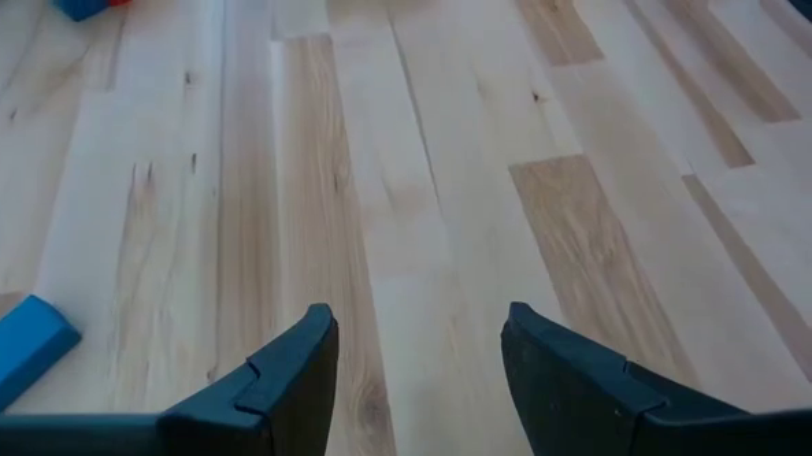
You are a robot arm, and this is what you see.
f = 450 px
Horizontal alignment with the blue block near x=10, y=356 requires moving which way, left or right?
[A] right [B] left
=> B
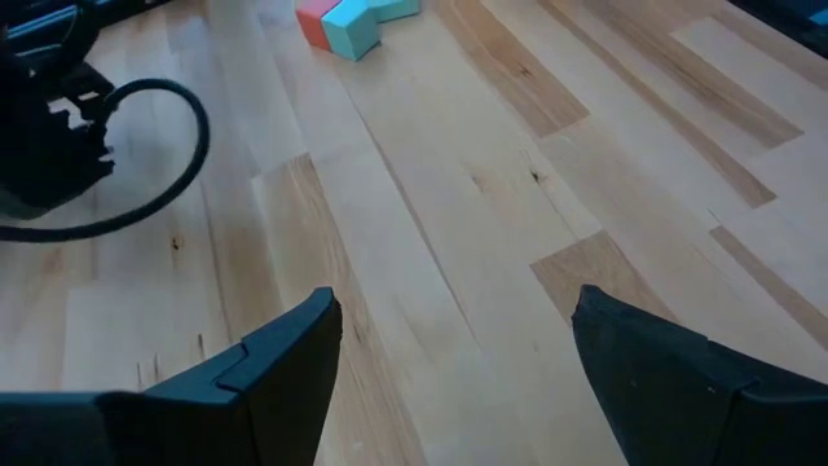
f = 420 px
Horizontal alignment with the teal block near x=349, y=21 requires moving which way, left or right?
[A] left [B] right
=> A
